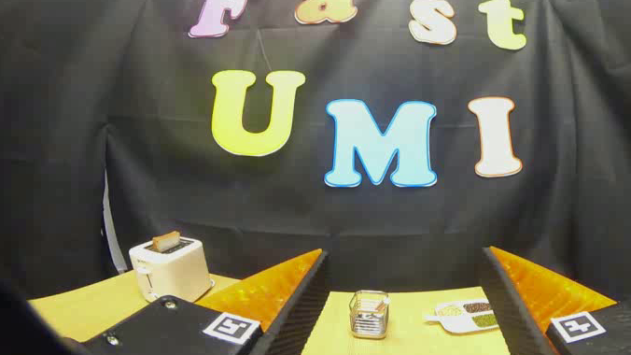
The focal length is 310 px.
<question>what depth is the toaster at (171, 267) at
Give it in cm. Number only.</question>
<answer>64.2</answer>
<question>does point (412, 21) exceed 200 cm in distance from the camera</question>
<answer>no</answer>
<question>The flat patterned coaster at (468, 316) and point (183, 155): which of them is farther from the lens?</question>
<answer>point (183, 155)</answer>
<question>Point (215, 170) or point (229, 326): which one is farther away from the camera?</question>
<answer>point (215, 170)</answer>
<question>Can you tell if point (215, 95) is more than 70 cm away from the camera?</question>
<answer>yes</answer>
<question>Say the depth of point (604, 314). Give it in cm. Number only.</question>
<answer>5.4</answer>
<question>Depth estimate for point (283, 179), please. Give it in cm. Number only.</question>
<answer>95.3</answer>
